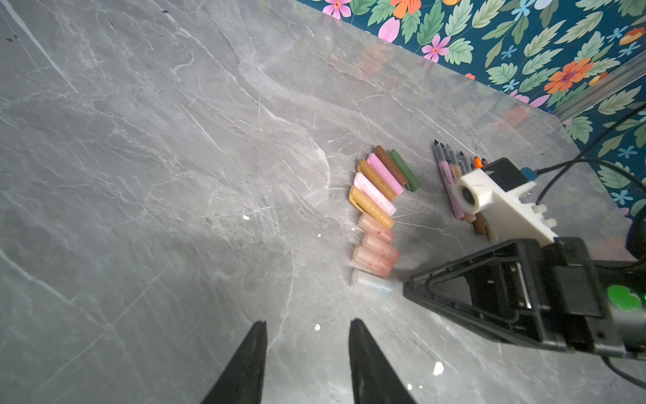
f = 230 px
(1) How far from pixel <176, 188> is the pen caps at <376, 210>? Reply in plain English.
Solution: Just about 190 mm.
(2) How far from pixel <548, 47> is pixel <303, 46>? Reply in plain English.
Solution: Just about 590 mm.
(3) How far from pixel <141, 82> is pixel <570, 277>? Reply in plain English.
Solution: Just about 373 mm.
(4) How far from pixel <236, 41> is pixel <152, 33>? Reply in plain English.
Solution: Just about 93 mm.
